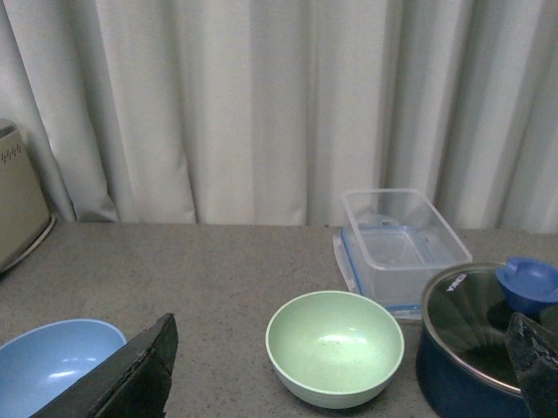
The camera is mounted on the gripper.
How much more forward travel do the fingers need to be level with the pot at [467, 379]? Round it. 15 centimeters
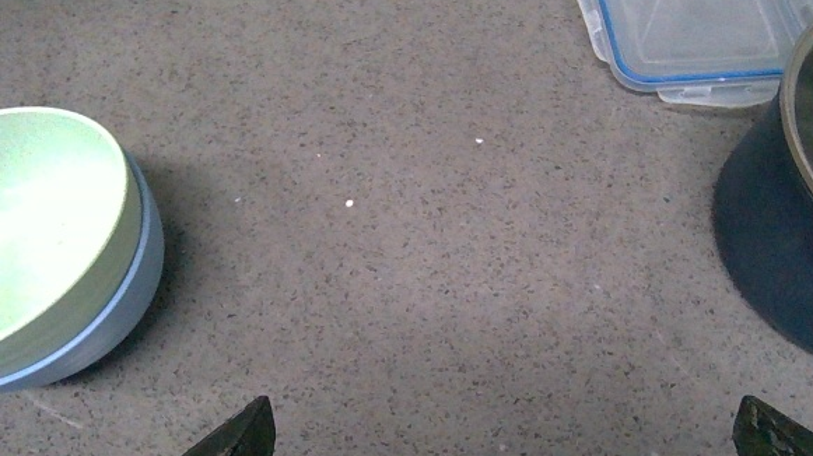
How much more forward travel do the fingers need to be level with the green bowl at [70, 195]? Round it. 19 centimeters
